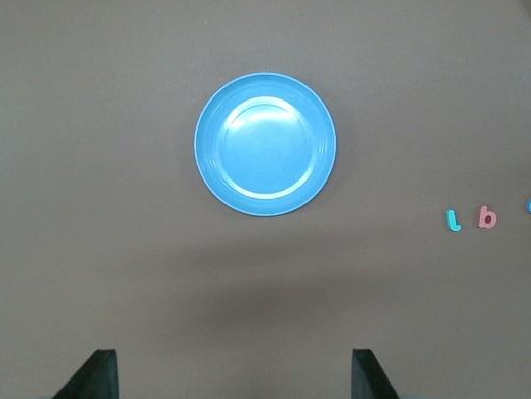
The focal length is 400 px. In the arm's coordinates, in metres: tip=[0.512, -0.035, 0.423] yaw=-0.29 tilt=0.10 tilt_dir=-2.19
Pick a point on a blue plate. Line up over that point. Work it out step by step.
Blue plate: at (264, 141)
Where the gripper would land: (262, 199)
Error right in the picture ≈ 0.006 m
Error up in the picture ≈ 0.082 m
Picture right, in the arm's axes = (cos(yaw), sin(yaw)) = (cos(-0.29), sin(-0.29)) = (0.958, -0.286)
Picture up, in the arm's axes = (-sin(yaw), cos(yaw)) = (0.286, 0.958)
Move = error right × picture right + error up × picture up = 0.006 × (0.958, -0.286) + 0.082 × (0.286, 0.958) = (0.029, 0.077) m
Target = tip + move = (0.512, -0.035) + (0.029, 0.077) = (0.541, 0.042) m
Distance to move = √(0.029² + 0.077²) = 0.082 m
Lined up already (within 0.02 m)? 0.082 ≥ 0.02, so no
